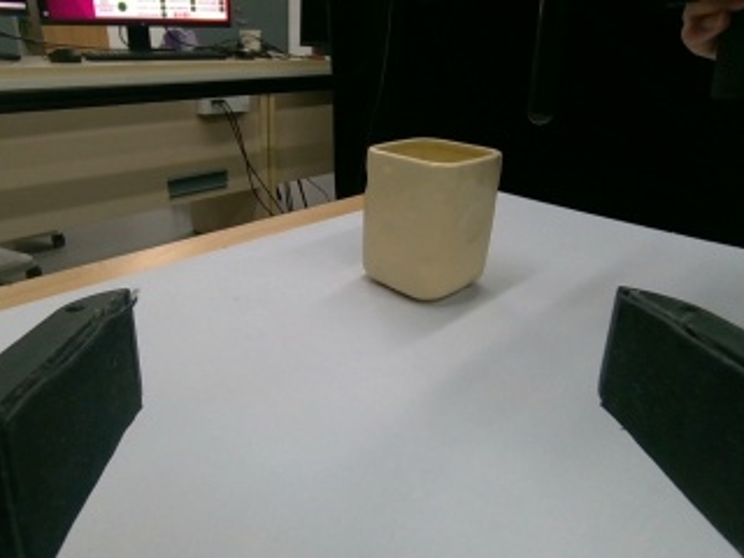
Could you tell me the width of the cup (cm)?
10 cm.

